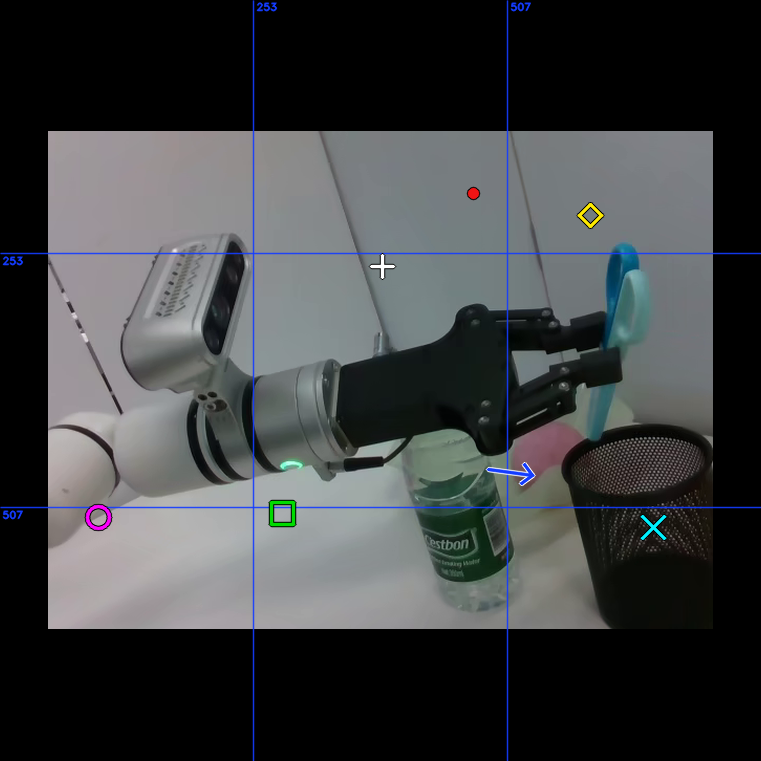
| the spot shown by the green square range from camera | 67.8 cm |
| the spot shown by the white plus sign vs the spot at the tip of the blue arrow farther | the spot shown by the white plus sign |
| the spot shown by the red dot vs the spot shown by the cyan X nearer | the spot shown by the cyan X |
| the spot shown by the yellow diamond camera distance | 57.8 cm |
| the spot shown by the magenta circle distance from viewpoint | 82.9 cm |
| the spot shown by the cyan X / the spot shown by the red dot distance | 46.1 cm |
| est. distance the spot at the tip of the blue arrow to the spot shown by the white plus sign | 49.8 cm |
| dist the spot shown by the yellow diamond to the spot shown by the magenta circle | 68.9 cm |
